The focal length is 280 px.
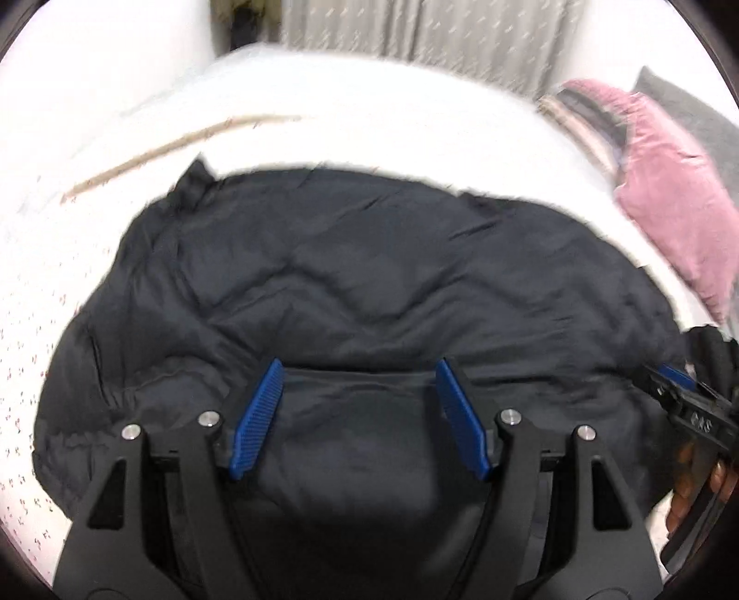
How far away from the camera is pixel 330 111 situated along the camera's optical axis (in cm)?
43.7

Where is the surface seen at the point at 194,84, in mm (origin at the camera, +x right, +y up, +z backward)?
(-505, 634, -585)

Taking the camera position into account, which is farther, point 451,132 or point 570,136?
point 570,136

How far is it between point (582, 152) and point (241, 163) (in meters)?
1.006

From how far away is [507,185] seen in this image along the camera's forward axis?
0.361m

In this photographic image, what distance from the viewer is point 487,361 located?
0.140m

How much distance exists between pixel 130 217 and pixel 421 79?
95.5 centimetres

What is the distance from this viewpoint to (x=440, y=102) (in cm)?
57.9

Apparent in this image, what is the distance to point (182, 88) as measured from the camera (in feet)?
1.867

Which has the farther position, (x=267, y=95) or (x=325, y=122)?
(x=267, y=95)

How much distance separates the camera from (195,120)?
0.408 m

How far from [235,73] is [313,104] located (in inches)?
20.13

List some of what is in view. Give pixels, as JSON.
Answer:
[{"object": "large black quilted jacket", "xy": [350, 276]}]

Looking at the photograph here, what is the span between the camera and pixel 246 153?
0.327m

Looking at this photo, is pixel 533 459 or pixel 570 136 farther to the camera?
pixel 570 136

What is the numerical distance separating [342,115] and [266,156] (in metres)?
0.198

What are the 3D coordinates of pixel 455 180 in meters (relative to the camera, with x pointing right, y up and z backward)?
(0.129, 0.147, -0.341)

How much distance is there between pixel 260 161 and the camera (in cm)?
31.6
